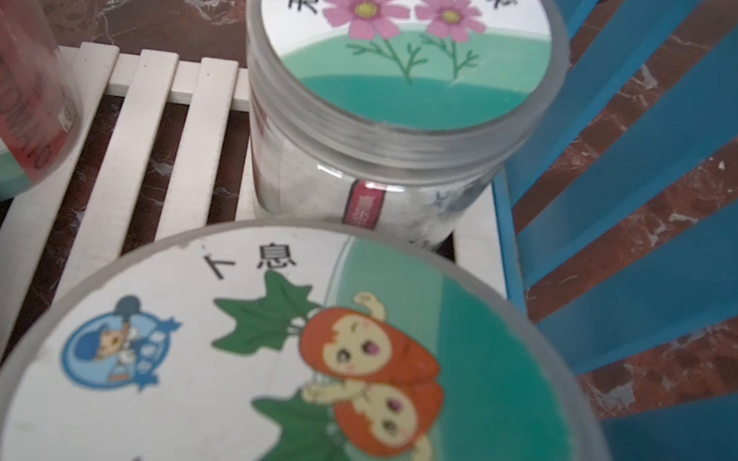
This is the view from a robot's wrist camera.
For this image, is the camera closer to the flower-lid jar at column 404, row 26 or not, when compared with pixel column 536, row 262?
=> yes
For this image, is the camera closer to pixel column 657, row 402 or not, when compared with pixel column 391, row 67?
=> no
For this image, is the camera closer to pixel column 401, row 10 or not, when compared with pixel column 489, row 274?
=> yes
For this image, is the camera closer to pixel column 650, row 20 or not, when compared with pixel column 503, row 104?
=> no
